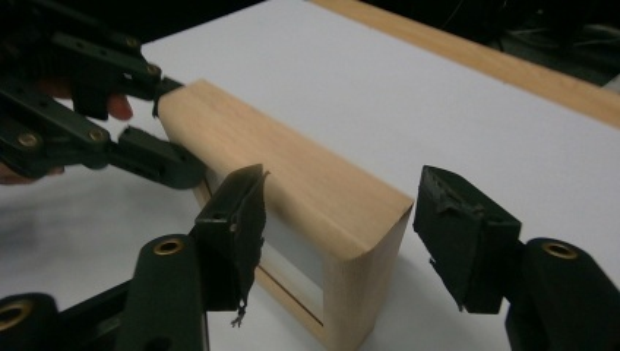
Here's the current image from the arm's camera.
Question: is the camera less than 0.3 meters away from the point at (142, 138)
Yes or no?
Answer: yes

Question: Report the depth value at the point at (225, 57). Give it in m.
Answer: Roughly 0.422 meters.

Question: Estimate the camera's range to the point at (392, 79). Give it in m.
Answer: I'd say 0.361 meters.

Question: Along the viewing direction, how far away is the point at (563, 70)? Give it in m.
Answer: It's 1.382 meters away.

Question: what depth is the point at (358, 171) at
Give it in m.
Answer: 0.120 meters or so.

Question: Could you estimate how far the point at (293, 126) is from the camera? Give it in m.
Answer: Maybe 0.318 meters.

